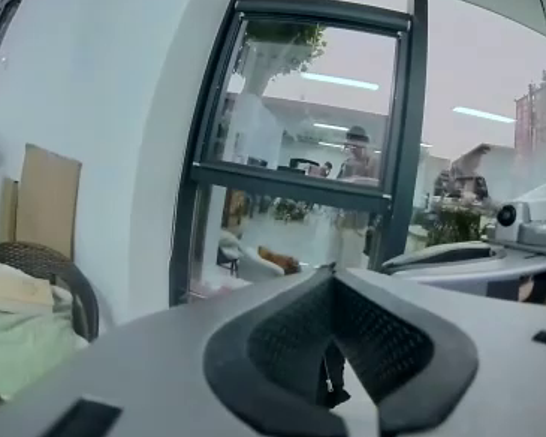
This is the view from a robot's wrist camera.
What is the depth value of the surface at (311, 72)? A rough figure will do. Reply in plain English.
I'd estimate 831 mm.
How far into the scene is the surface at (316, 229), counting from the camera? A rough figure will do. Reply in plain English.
Close to 1092 mm.
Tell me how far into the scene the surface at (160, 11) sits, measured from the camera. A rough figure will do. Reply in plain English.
Maybe 627 mm.
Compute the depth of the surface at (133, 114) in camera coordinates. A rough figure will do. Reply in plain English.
Close to 704 mm.
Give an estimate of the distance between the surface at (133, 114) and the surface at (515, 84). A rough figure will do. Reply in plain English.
It comes to 1725 mm.
